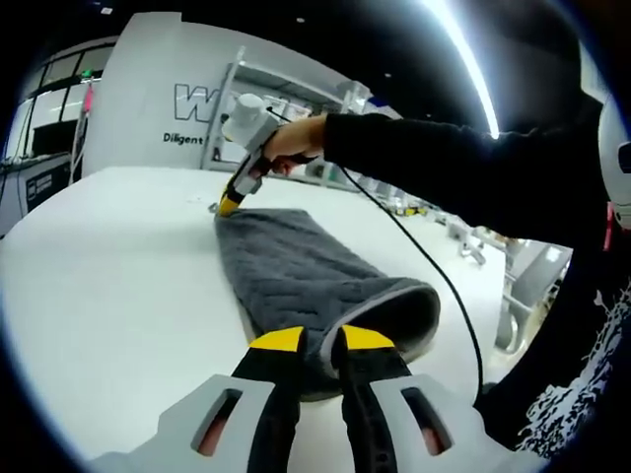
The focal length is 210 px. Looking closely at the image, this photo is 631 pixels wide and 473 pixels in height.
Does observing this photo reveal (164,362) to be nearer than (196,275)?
Yes

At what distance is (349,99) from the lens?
7.625 ft

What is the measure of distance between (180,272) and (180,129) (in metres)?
2.55

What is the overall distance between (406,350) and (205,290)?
20.3 centimetres

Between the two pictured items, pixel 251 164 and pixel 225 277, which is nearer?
pixel 225 277

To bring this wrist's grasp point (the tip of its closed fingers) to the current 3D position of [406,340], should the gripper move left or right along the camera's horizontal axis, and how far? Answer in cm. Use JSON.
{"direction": "right", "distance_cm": 8.5}

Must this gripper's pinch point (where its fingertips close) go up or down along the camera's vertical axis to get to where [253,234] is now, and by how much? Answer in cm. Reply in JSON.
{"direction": "up", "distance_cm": 5.3}

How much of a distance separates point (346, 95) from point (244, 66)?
1.41 metres

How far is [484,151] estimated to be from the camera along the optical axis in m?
0.18

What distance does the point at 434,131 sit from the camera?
213mm

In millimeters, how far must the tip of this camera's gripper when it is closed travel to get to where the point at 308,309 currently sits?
35

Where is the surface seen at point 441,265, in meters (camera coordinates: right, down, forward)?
(0.316, 0.077, 0.474)

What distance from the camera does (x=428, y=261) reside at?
1.561ft

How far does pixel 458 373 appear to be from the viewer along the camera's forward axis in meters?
0.14

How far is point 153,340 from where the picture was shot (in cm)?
10.4

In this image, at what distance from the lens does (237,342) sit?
0.14 m

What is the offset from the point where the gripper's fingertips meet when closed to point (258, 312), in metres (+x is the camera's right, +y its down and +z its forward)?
(-0.046, 0.012, 0.032)

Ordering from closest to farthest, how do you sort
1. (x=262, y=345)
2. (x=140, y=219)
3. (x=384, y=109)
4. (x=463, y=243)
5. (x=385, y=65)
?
1. (x=262, y=345)
2. (x=140, y=219)
3. (x=463, y=243)
4. (x=385, y=65)
5. (x=384, y=109)

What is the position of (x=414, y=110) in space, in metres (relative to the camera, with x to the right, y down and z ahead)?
(1.986, -2.614, 3.469)

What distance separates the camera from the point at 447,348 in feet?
0.59

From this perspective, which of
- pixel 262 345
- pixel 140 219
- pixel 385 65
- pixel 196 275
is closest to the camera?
pixel 262 345

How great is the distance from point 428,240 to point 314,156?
59.6cm

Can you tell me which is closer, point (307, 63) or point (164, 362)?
point (164, 362)

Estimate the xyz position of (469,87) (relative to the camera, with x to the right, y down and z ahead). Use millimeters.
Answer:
(2253, -2230, 1893)

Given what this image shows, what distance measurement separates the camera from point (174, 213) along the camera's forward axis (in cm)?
33.2

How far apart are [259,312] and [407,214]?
110.8cm

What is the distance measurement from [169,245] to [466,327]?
1.421 ft
